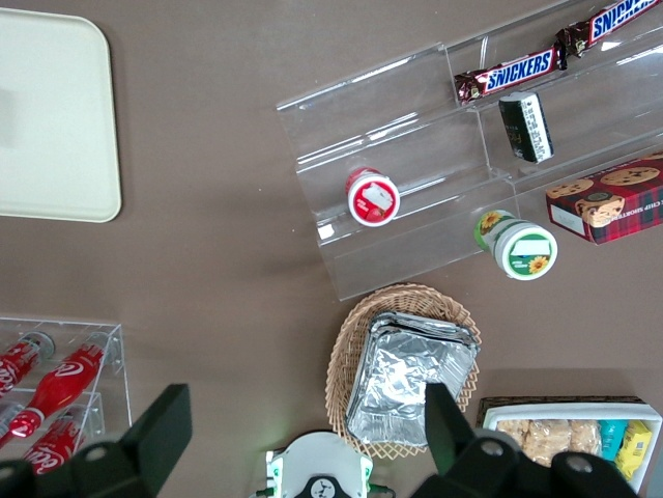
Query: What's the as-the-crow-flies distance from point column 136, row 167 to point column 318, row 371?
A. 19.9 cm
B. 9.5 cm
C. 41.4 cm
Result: C
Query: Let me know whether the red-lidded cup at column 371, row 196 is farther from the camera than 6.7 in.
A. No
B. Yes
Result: B
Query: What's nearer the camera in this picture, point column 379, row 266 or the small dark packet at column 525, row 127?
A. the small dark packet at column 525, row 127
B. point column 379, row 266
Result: A
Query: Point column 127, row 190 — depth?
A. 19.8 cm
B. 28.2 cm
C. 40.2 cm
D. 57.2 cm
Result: D
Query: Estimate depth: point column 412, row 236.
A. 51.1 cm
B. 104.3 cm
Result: A
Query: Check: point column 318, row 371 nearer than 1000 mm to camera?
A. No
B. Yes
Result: B
